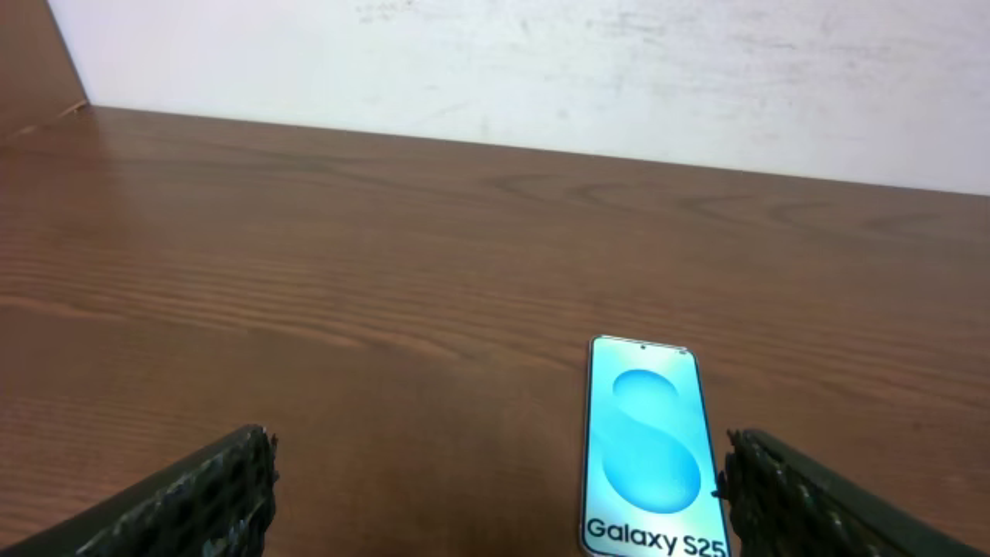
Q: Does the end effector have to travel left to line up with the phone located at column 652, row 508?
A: no
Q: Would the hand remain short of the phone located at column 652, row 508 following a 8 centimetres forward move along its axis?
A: yes
